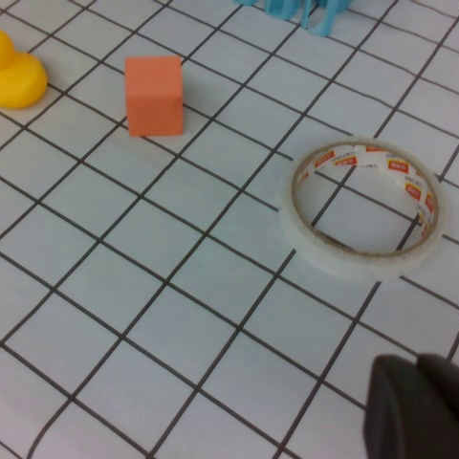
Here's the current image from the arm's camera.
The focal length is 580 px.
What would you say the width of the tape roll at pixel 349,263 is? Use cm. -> That'd be about 9 cm.
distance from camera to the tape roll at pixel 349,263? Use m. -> 0.32 m.
